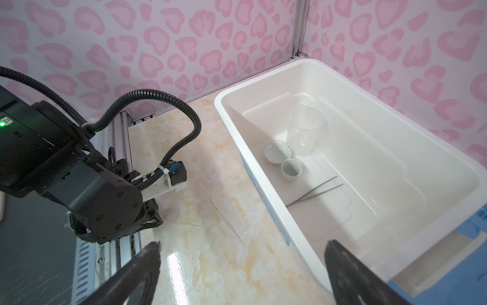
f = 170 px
1. How far forward, along the gripper's axis, is the small white cup seen at (291, 168) from the tips of the jaws?
1. 443 millimetres 2. 101 millimetres 3. 270 millimetres 4. 165 millimetres
3
2. Side offset from my fingertips to the large white bin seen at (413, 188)?
1. left: 265 millimetres 2. right: 265 millimetres
2
3. What's the depth of the large white bin in this frame?
1. 433 millimetres 2. 260 millimetres
2
4. Side of the small white cup seen at (291, 168) with respect to the end effector: left or right?
1. right 2. left
1
